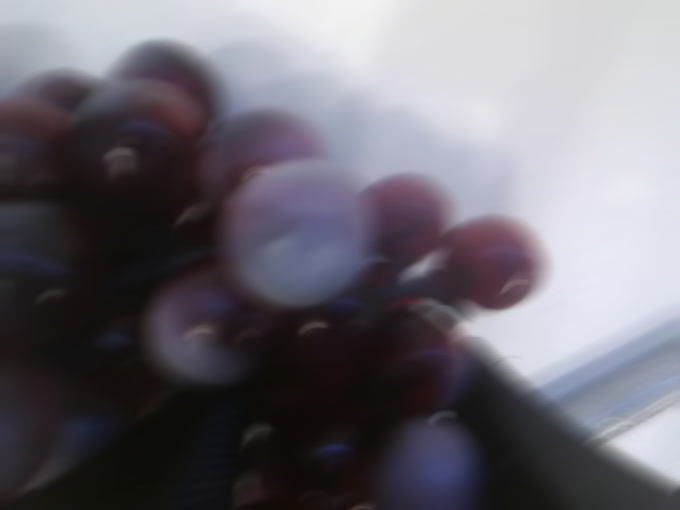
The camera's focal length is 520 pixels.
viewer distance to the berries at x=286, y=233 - 7 cm
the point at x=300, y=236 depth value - 7 cm
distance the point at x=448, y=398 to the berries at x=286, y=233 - 4 cm
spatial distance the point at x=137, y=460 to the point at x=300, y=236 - 4 cm
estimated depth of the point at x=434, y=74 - 13 cm
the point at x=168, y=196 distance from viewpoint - 9 cm
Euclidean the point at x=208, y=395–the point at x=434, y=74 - 9 cm
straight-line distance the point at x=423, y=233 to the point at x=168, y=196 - 5 cm
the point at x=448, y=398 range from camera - 9 cm
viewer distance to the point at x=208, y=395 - 9 cm
